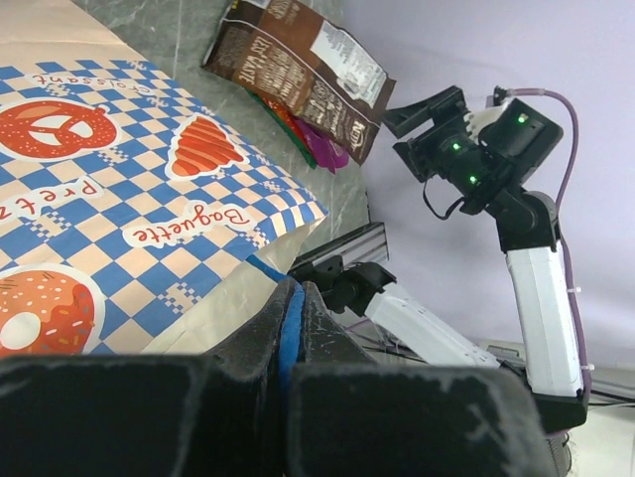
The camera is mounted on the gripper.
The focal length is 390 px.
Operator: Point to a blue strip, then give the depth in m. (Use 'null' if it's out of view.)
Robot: column 288, row 343, 0.088 m
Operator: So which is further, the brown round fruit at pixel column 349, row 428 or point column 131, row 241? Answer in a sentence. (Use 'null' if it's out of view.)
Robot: null
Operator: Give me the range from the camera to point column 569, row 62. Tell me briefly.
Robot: Around 0.621 m.
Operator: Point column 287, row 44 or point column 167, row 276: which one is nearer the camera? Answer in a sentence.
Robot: That's point column 167, row 276.
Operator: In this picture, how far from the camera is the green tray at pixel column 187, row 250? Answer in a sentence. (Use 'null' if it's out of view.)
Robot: null
